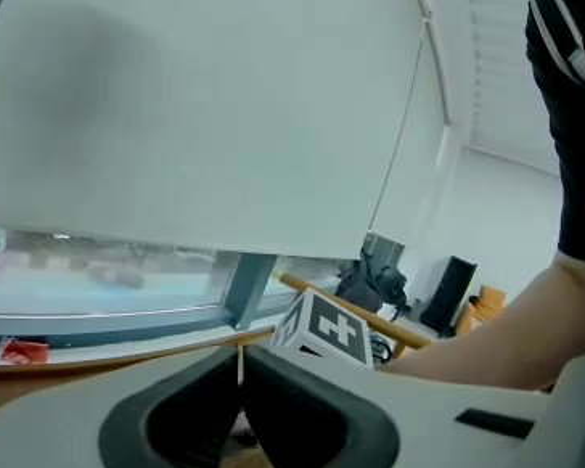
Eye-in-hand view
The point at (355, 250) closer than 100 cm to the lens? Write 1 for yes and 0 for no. 0
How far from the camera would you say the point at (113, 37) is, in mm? Its depth is about 276 mm.
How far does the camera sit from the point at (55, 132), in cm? 26.2 cm.
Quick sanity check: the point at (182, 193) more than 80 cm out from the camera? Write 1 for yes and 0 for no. 0
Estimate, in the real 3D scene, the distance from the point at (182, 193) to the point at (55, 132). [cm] Approximately 29.0 cm.
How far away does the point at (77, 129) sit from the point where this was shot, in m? Depth: 0.291 m.
